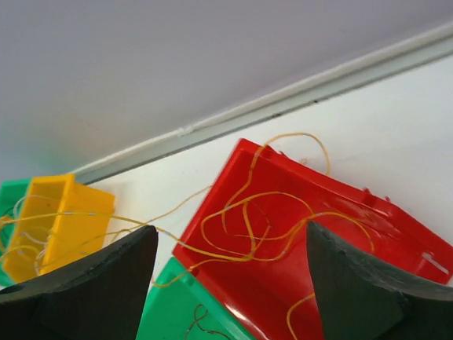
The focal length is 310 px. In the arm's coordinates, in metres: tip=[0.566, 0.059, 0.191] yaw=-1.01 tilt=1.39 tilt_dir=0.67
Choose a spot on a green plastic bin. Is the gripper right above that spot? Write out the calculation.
Green plastic bin: at (167, 326)
Going straight down, the gripper lands at: (334, 283)
Offset right in the picture ≈ -0.149 m
Offset up in the picture ≈ -0.029 m
Picture right, in the arm's axes = (cos(yaw), sin(yaw)) = (cos(-1.01), sin(-1.01)) = (0.532, -0.847)
Picture up, in the arm's axes = (-sin(yaw), cos(yaw)) = (0.847, 0.532)
Move = offset right × picture right + offset up × picture up = -0.149 × (0.532, -0.847) + (-0.029) × (0.847, 0.532) = (-0.104, 0.111) m
New position = tip + move = (0.566, 0.059) + (-0.104, 0.111) = (0.462, 0.170) m
Length of the move = √((-0.104)² + 0.111²) = 0.152 m
Lined up (within 0.02 m)? 0.152 ≥ 0.02, so no
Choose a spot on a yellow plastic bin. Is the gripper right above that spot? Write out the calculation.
Yellow plastic bin: at (54, 241)
Going straight down, the gripper lands at: (334, 283)
Offset right in the picture ≈ -0.327 m
Offset up in the picture ≈ 0.077 m
Picture right, in the arm's axes = (cos(yaw), sin(yaw)) = (cos(-1.01), sin(-1.01)) = (0.532, -0.847)
Picture up, in the arm's axes = (-sin(yaw), cos(yaw)) = (0.847, 0.532)
Move = offset right × picture right + offset up × picture up = -0.327 × (0.532, -0.847) + 0.077 × (0.847, 0.532) = (-0.109, 0.318) m
New position = tip + move = (0.566, 0.059) + (-0.109, 0.318) = (0.457, 0.377) m
Length of the move = √((-0.109)² + 0.318²) = 0.336 m
Lined up (within 0.02 m)? 0.336 ≥ 0.02, so no
